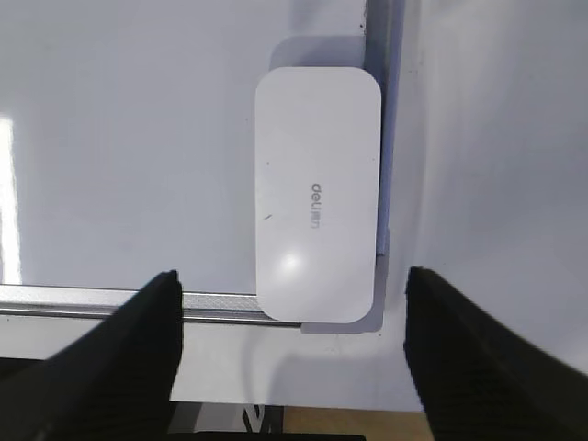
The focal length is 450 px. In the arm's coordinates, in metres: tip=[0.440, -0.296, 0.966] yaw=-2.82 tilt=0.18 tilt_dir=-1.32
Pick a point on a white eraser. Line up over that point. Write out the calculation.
White eraser: pixel (317, 193)
Spot straight below the gripper: (285, 204)
Gap right in the image ~ 0.016 m
Gap up in the image ~ 0.005 m
Image right, in the arm's axes = (cos(yaw), sin(yaw)) = (cos(-2.82), sin(-2.82)) = (-0.949, -0.316)
Image up, in the arm's axes = (-sin(yaw), cos(yaw)) = (0.316, -0.949)
Move = gap right * image right + gap up * image up = 0.016 * (-0.949, -0.316) + 0.005 * (0.316, -0.949) = (-0.014, -0.010) m
Goal = tip + move = (0.440, -0.296) + (-0.014, -0.010) = (0.426, -0.306) m
Distance to move = sqrt((-0.014)**2 + (-0.010)**2) = 0.017 m
Lined up already (within 0.02 m)? 0.017 < 0.02, so yes
